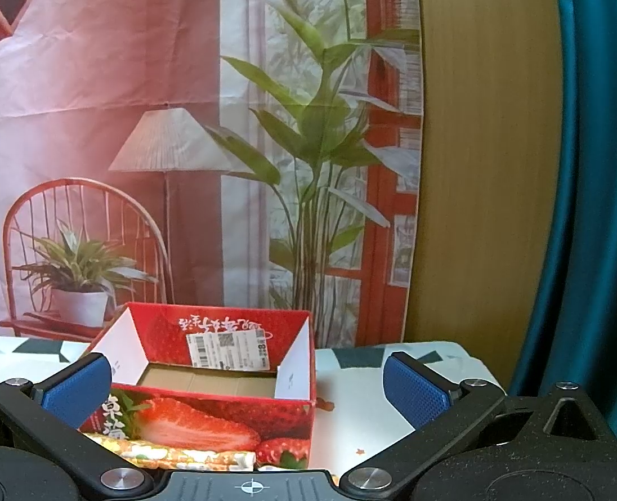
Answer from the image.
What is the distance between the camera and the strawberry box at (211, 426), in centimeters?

about 44.3 centimeters

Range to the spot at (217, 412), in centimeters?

about 43.6 centimeters

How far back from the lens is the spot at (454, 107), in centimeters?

about 74.2 centimeters

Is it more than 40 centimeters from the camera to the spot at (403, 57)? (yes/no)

yes

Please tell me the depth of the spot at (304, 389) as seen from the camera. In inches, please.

about 18.7 inches

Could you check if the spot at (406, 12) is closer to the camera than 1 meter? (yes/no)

yes

